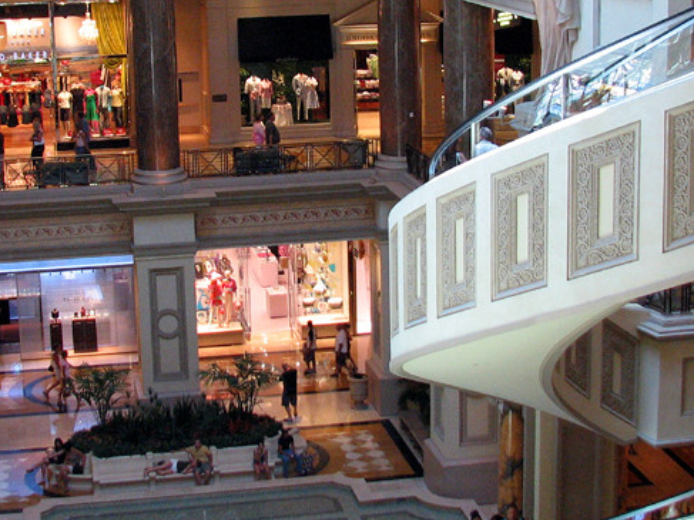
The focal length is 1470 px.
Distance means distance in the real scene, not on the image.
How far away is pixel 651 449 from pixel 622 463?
3.27 m

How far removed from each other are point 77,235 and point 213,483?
12.5ft

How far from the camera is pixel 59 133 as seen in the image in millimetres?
20756

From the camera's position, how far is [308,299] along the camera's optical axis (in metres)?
22.6

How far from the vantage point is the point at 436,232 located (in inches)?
428

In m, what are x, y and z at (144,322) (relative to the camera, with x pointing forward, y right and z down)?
(18.84, -2.60, 0.81)

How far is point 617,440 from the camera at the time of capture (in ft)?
40.2

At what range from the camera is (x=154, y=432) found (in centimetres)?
1782

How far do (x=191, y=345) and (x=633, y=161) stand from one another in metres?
10.8

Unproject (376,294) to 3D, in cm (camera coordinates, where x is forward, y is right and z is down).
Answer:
(2003, 40, 46)

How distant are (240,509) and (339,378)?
4451mm

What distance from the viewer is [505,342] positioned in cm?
1052

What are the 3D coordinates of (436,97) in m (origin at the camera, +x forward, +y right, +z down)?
(23.46, 1.43, -2.59)

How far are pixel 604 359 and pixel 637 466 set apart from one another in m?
5.69

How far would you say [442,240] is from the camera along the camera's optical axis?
35.4 feet

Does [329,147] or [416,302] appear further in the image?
[329,147]

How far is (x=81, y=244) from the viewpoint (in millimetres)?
18942

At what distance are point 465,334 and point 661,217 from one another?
2137mm

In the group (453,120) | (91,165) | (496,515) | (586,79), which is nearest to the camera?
(586,79)

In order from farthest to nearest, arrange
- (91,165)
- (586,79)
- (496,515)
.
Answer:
(91,165), (496,515), (586,79)

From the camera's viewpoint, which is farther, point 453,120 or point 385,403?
point 385,403

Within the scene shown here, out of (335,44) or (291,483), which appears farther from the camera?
(335,44)

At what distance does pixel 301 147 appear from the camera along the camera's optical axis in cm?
2011
